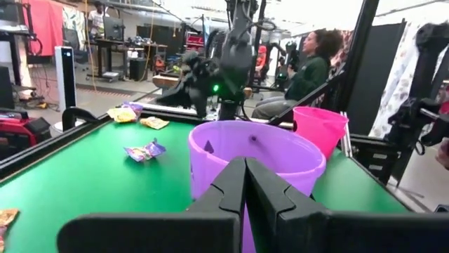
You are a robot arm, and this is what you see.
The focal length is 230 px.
Input: find the forward offset of the purple packet located at x=155, y=148 from the fingertips along the gripper's axis
Don't use digits.
Output: Three hundred sixty-three millimetres.
Input: Still short of the purple bucket located at x=222, y=140 after the jaws advance 430 millimetres straight ahead? (yes/no)
Output: No.
Input: From the jaws, how far left or right is the purple packet located at x=155, y=148? Don't use digits.
Output: Left: one hundred sixty-nine millimetres.
Input: Sideways distance, fingertips to the purple bucket located at x=222, y=140? Don't use digits.
Output: Left: eighteen millimetres.
